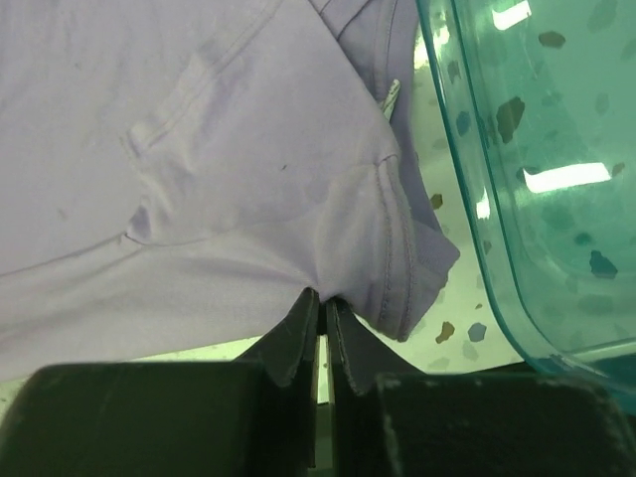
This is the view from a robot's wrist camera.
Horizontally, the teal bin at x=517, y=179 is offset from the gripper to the right.
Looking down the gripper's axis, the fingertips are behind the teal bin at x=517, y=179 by 10.4 centimeters.
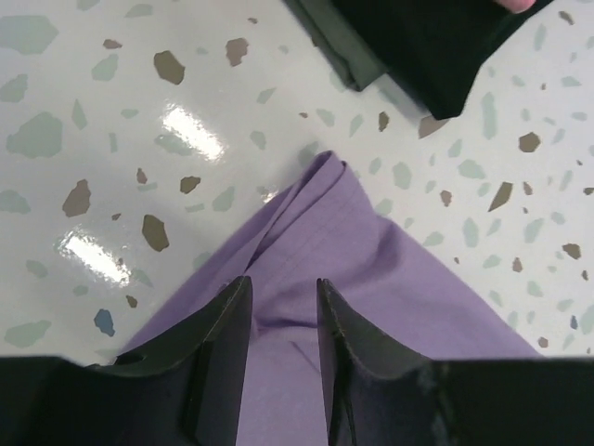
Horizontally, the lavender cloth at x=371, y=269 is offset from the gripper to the right.
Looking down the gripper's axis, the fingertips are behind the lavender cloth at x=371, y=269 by 4.7 centimeters.
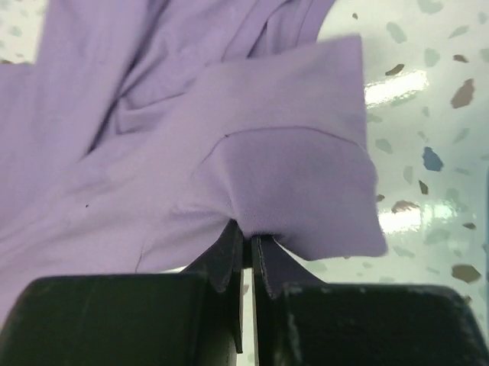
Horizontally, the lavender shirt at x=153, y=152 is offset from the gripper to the left.
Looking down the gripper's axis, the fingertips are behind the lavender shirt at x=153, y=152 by 12.1 centimeters.
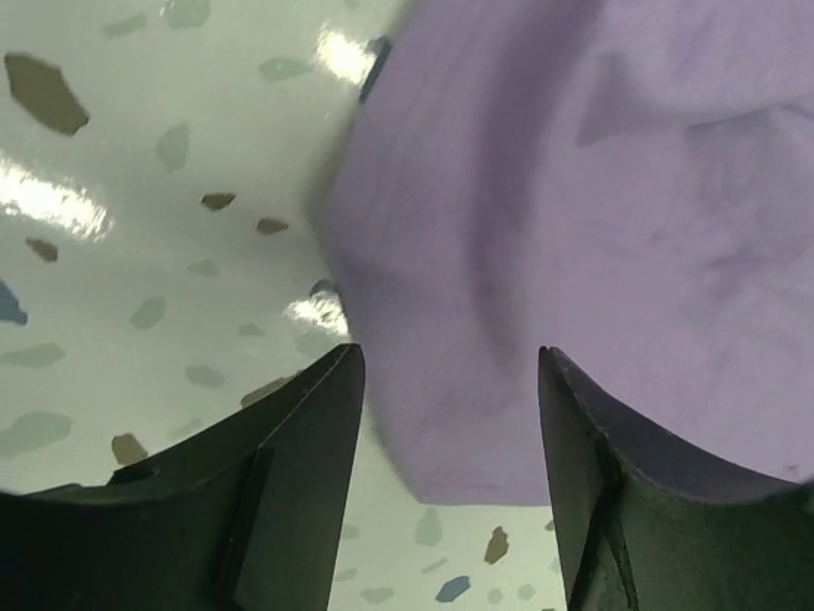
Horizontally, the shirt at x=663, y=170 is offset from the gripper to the right.
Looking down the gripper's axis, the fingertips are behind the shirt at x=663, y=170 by 9.5 centimeters.
